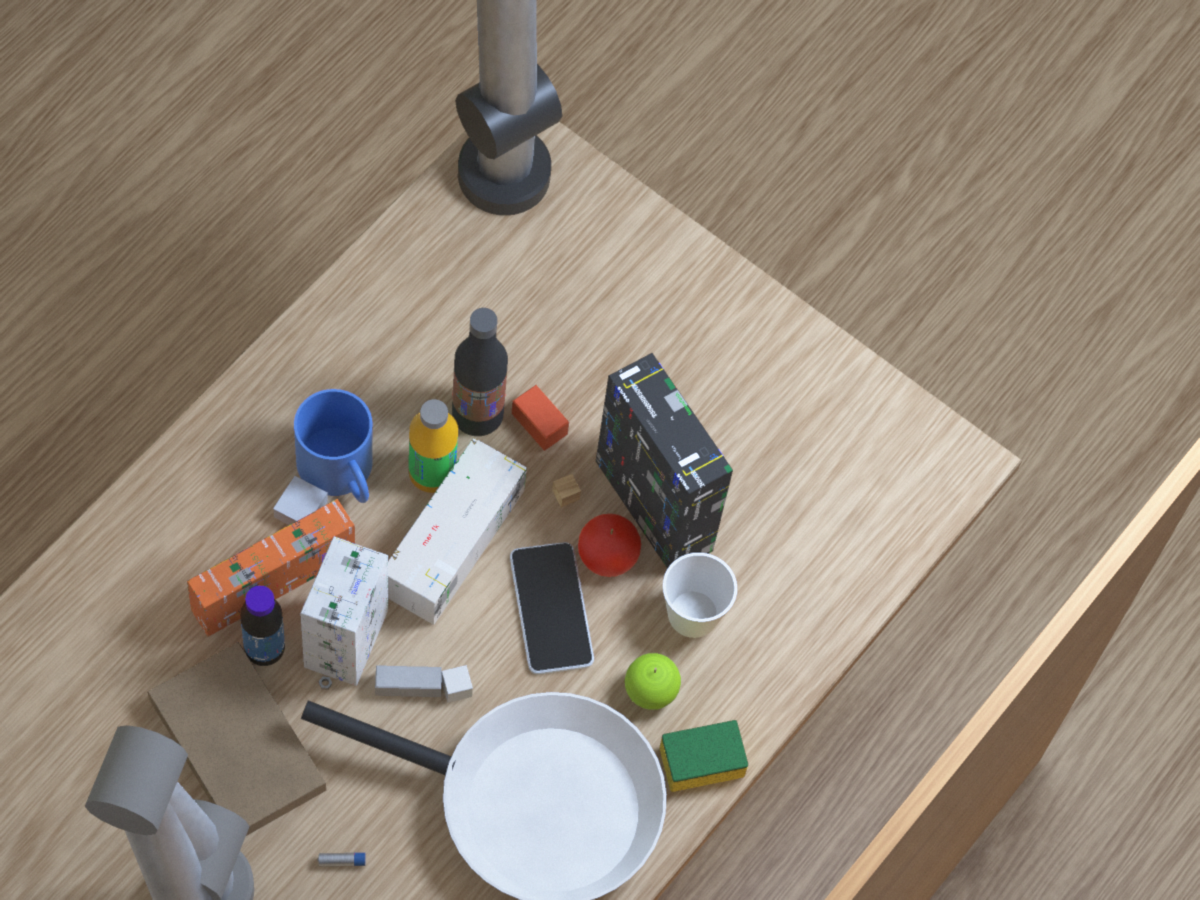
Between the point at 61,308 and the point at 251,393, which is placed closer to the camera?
the point at 251,393

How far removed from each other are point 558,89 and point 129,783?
1864mm

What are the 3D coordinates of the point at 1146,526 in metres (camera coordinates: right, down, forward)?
(0.560, 0.078, 3.101)

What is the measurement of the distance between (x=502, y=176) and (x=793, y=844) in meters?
1.041

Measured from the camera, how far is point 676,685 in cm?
331.5

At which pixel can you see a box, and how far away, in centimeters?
[662,461], 324.8 centimeters

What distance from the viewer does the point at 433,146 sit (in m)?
4.464

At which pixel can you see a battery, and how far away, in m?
(342, 859), 3.237 m

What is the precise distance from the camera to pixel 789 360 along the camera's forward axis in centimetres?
354.6

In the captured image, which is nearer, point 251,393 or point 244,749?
point 244,749

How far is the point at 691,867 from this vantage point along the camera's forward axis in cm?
401.5

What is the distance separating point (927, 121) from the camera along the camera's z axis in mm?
4538

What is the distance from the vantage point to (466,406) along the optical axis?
11.202 feet

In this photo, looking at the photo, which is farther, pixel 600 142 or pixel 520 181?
pixel 600 142

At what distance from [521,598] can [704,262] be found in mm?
490

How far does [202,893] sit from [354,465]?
0.539 meters

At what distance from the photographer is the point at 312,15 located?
4548 millimetres

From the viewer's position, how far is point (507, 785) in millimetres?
3295

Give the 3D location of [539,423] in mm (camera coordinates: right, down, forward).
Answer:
(-69, -30, 3450)
